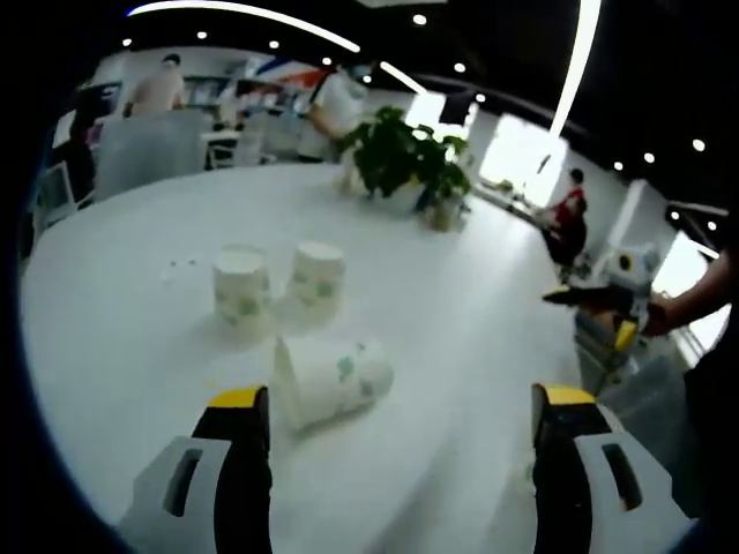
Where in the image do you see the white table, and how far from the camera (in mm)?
(463, 335), 329 mm

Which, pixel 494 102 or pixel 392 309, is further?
pixel 494 102

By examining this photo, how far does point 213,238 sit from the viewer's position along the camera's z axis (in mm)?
331

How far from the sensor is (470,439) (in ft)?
0.644

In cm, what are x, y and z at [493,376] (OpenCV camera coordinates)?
(12.2, 11.6, 27.6)

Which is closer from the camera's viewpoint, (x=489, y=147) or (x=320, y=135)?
(x=320, y=135)

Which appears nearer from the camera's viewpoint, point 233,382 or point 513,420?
point 233,382

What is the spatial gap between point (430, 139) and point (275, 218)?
429 mm

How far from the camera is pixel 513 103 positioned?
344.3cm

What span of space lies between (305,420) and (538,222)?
315.9 cm

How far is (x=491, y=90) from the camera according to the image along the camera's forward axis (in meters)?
3.319

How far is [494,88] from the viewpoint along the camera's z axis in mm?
3261

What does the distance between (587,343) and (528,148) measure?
4647 mm

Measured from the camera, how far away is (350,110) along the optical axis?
112.8cm

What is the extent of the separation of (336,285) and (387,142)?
45.2 cm

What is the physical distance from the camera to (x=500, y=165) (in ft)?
14.205

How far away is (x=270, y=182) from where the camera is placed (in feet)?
2.156

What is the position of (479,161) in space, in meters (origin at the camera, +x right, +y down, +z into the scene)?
(1.746, -2.557, 4.471)
